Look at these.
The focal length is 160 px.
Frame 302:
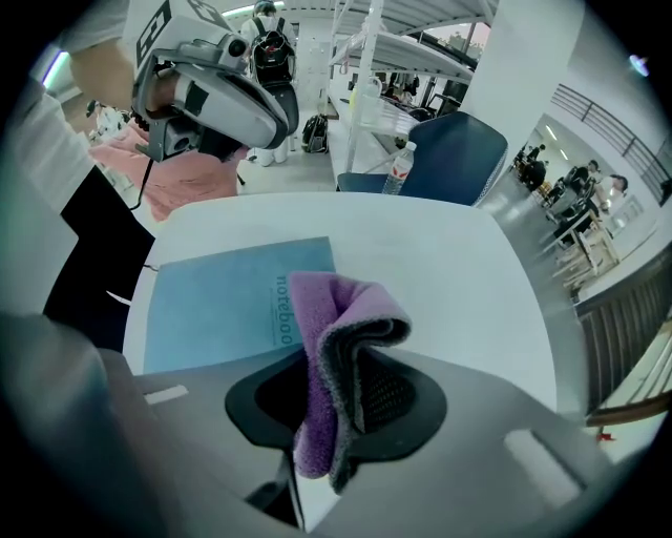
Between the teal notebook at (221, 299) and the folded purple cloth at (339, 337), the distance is 11.9 cm.
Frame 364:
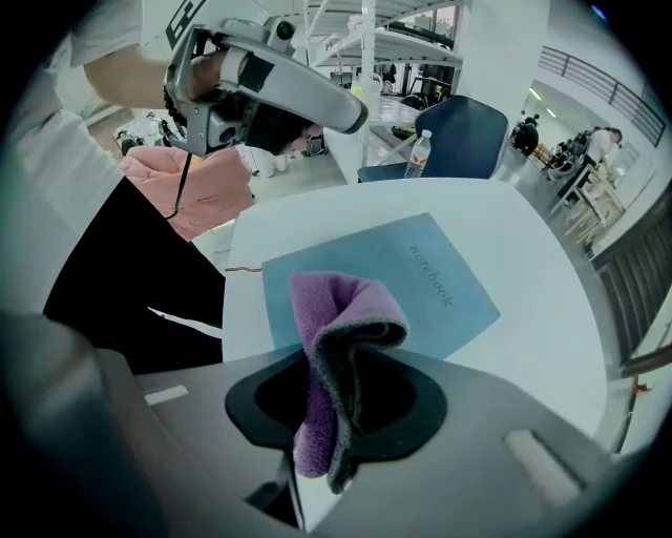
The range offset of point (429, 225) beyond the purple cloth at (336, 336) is 9.3 cm.
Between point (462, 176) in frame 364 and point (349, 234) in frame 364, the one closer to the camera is point (349, 234) in frame 364.
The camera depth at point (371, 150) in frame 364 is 127.8 cm.
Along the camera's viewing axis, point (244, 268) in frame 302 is 14.6 cm out.
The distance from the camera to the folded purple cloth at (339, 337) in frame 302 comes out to 8.8 cm.
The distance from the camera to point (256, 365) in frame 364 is 6.5 cm.
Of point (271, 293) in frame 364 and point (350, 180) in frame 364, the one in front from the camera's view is point (271, 293) in frame 364.
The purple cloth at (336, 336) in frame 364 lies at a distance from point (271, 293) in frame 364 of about 8.5 cm.
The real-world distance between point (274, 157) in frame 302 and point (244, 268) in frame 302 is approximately 181.6 cm.
